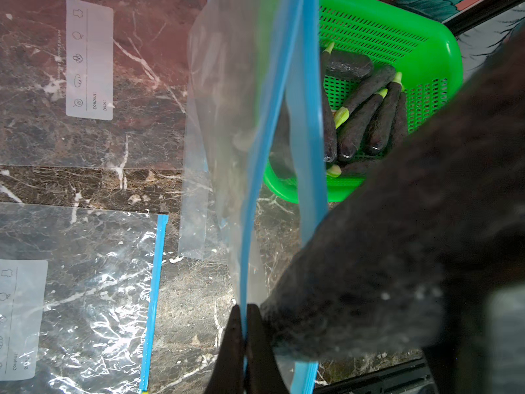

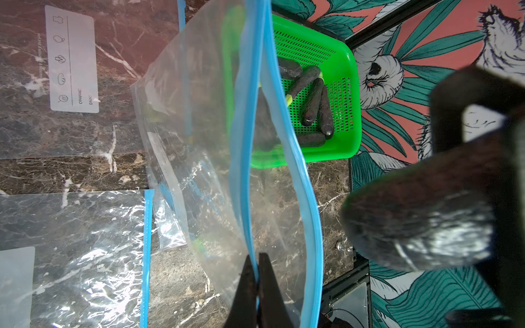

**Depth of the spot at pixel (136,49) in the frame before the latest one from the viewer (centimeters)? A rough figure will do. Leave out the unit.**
29

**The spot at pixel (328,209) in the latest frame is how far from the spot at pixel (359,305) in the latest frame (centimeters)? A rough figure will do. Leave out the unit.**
35

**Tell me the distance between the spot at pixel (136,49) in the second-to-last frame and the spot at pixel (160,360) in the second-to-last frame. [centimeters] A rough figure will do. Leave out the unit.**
42

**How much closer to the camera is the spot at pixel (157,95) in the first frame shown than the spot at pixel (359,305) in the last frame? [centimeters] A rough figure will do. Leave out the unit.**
32

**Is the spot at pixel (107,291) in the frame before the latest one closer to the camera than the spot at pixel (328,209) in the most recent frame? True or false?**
true

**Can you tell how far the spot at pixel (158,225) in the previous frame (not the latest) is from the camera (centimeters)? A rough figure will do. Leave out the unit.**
31

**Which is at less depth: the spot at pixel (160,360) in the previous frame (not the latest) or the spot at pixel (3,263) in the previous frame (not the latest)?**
spot at pixel (3,263) in the previous frame (not the latest)

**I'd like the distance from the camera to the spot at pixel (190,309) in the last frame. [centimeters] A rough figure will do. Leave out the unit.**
35

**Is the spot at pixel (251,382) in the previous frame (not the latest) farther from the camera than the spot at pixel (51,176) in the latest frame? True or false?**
false

